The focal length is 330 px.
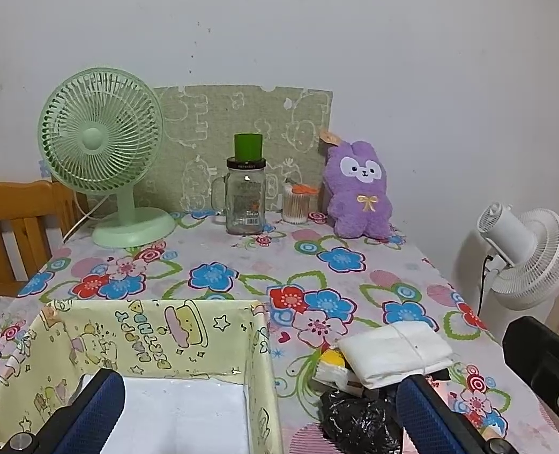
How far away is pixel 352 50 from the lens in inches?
25.72

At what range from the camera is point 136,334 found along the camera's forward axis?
255 mm

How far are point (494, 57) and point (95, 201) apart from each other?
1101mm

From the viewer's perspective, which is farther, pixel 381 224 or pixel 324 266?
pixel 381 224

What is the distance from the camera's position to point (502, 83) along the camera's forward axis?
2.292ft

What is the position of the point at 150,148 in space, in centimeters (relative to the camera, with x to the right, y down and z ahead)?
(-20.4, -13.2, 49.7)

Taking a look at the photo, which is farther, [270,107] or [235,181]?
[270,107]

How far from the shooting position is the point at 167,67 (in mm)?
622

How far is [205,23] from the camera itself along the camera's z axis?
596 mm

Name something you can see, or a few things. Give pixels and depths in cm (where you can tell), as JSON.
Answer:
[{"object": "glass jar", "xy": [246, 193]}, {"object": "green desk fan", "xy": [106, 155], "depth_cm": 45.8}]

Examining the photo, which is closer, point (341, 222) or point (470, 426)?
point (470, 426)

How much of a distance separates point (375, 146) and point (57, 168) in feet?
2.18

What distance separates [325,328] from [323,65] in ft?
1.82

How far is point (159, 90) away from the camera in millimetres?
639

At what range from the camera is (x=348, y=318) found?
0.41 meters

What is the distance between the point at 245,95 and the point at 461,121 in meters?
0.54

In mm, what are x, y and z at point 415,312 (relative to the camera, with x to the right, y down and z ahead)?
(194, 115, 428)

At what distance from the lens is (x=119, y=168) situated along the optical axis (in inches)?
18.85
